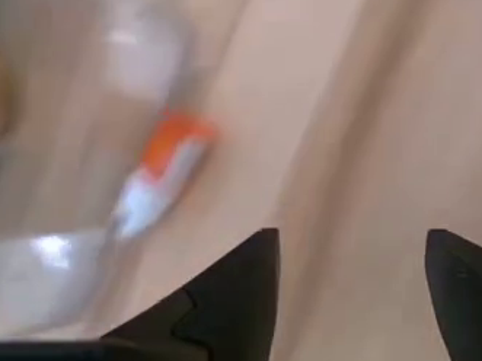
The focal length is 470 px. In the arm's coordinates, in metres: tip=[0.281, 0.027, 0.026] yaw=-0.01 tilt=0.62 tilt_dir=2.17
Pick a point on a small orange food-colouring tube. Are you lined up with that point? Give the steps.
Small orange food-colouring tube: pixel (181, 143)
Where the gripper would land if lowered vertically: (393, 250)
Offset right in the picture ~ -0.075 m
Offset up in the picture ~ 0.038 m
Picture right, in the arm's axes = (cos(yaw), sin(yaw)) = (cos(-0.01), sin(-0.01)) = (1.000, -0.010)
Picture up, in the arm's axes = (-sin(yaw), cos(yaw)) = (0.010, 1.000)
Move = offset right * picture right + offset up * picture up = -0.075 * (1.000, -0.010) + 0.038 * (0.010, 1.000) = (-0.075, 0.039) m
Goal = tip + move = (0.281, 0.027) + (-0.075, 0.039) = (0.206, 0.066) m
Distance to move = sqrt((-0.075)**2 + 0.039**2) = 0.085 m
Lined up (within 0.02 m)? 0.085 >= 0.02, so no
